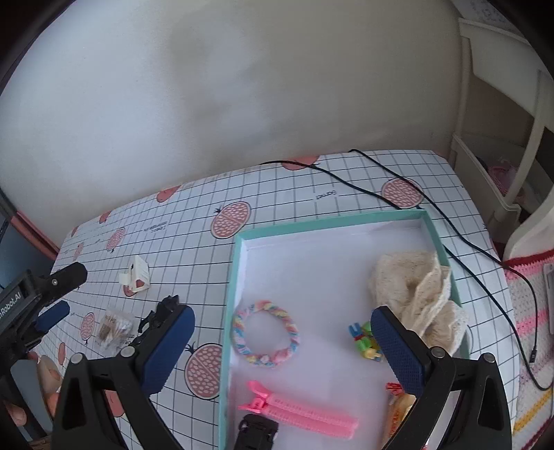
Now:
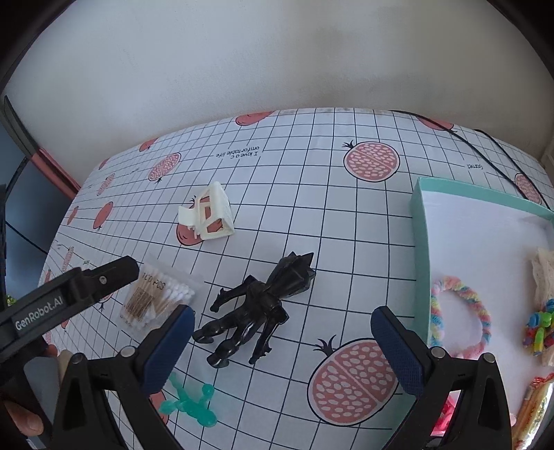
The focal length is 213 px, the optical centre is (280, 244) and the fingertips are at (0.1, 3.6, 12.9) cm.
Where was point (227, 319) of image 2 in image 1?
[143, 335]
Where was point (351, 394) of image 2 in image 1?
[206, 378]
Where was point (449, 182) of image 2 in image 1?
[277, 225]
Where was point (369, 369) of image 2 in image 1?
[213, 362]
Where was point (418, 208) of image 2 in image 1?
[235, 256]
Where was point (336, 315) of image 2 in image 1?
[195, 329]
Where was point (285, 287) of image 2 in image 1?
[164, 315]
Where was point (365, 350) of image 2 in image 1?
[210, 350]
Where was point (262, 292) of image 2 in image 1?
[153, 318]
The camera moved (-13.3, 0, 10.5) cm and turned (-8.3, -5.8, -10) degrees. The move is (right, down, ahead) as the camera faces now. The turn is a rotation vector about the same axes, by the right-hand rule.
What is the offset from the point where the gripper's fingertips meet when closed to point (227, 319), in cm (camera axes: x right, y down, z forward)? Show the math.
Match in image 1: (143, 335)
Lens distortion: too large to triangulate
Depth ≈ 14.3 cm
Right of the camera ≈ -3.8 cm
Down from the camera ≈ 5.4 cm
From the fingertips = (right, down, depth) - fingertips = (-3.8, 5.4, 14.3) - (0.1, 3.6, 12.9) = (-3.9, 1.8, 1.4) cm
Is that point where the fingertips would close? no
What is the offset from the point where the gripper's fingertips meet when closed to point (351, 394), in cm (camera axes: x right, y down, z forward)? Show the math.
Match in image 1: (206, 378)
Lens distortion: too large to triangulate
Depth ≈ 11.5 cm
Right of the camera ≈ 4.9 cm
Down from the camera ≈ 10.4 cm
From the fingertips = (right, down, depth) - fingertips = (4.9, 10.4, 11.5) - (0.1, 3.6, 12.9) = (4.8, 6.8, -1.4) cm
Is that point where the fingertips would close? no
